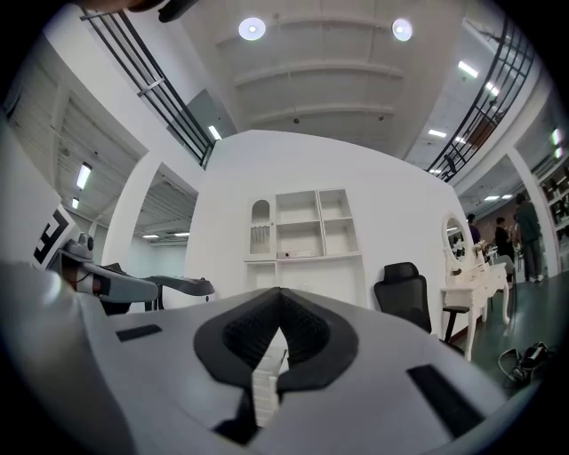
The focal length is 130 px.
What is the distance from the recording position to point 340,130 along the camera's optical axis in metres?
4.358

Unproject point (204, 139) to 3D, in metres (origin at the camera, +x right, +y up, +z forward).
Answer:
(-1.682, 1.803, 2.360)

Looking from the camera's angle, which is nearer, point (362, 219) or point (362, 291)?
point (362, 291)

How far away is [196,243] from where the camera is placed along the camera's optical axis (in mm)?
1621

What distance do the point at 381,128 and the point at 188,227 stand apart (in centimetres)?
784.8

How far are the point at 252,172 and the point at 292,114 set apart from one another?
4.128 metres

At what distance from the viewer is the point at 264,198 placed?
133.2 cm

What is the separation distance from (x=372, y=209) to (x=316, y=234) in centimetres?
70.4

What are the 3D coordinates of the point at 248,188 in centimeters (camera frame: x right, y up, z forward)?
(-47.4, 47.7, 175.5)

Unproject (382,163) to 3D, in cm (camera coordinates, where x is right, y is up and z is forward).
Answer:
(139.6, 85.9, 154.3)

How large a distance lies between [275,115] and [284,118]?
362mm

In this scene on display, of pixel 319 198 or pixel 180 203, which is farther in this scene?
pixel 180 203

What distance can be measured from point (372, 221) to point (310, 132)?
16.016 ft

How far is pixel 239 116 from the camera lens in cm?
414.1

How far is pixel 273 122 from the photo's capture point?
14.713 feet

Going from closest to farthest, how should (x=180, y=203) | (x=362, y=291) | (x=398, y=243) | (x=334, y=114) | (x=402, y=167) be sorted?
(x=362, y=291) < (x=398, y=243) < (x=402, y=167) < (x=180, y=203) < (x=334, y=114)

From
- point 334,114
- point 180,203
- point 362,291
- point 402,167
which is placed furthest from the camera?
point 334,114

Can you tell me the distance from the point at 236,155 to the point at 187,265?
6.255 feet

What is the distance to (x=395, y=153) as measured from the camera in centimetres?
419.8

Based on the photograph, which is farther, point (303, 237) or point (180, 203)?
point (180, 203)

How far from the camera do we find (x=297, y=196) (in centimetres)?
137.2

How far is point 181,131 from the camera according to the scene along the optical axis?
194.2 centimetres

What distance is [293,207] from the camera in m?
1.519
